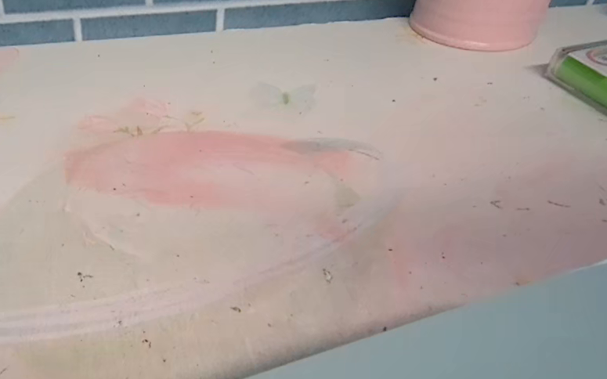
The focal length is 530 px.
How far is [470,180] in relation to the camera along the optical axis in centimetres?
33.7

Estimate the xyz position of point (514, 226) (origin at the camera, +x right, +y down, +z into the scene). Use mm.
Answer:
(100, 22, 307)

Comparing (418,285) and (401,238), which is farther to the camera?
(401,238)

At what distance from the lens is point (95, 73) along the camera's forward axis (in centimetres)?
39.6

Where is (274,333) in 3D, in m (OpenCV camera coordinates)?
(-0.012, 0.056, 0.221)

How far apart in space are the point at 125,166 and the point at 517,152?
0.229 meters

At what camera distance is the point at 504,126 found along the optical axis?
392 millimetres

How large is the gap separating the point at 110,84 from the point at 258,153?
13.3 cm

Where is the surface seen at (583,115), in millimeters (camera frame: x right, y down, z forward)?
(165, -36, 415)

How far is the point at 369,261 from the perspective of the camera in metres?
0.268

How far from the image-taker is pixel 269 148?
340mm

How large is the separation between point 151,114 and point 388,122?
15.2 cm

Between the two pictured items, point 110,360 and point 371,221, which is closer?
point 110,360

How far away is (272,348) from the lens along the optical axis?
215 mm

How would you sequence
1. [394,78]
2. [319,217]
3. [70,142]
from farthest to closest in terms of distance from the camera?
[394,78], [70,142], [319,217]

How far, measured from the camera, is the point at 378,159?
34.4 cm

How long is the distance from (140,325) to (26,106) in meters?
0.212

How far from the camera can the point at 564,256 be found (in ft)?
0.962

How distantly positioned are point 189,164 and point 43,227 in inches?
3.78

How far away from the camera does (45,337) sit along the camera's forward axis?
197 mm

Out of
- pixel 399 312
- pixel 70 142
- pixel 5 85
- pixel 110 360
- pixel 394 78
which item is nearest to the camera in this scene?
pixel 110 360

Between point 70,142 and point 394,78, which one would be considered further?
point 394,78

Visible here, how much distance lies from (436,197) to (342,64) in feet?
0.527
